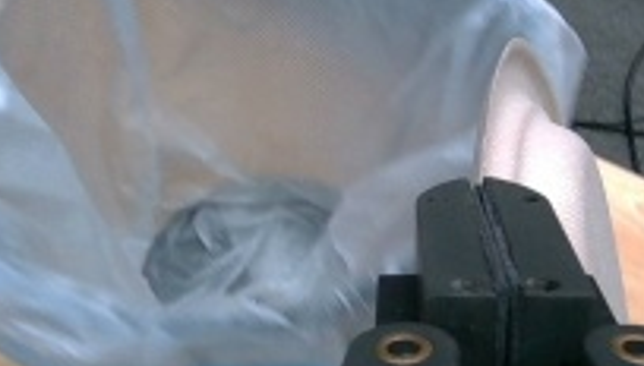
Compute the norm of the vector from the liner at (140, 89) to the surface at (55, 96). -> It's about 57 mm.
how much behind the liner at (140, 89) is the surface at (345, 194) -> Estimated 60 mm.
Can you tell how far the surface at (232, 58) is from the camera? -> Its depth is about 406 mm.
i need the depth for the surface at (1, 108) -> Maybe 275 mm.
What's the depth of the surface at (55, 96) in this frame? -> 347 mm from the camera.
Need to know if the surface at (254, 272) is further from the camera than the surface at (374, 67). Write 1 for yes and 0 for no. -> 1
camera to the surface at (153, 260) distance pls -> It's roughly 480 mm from the lens.
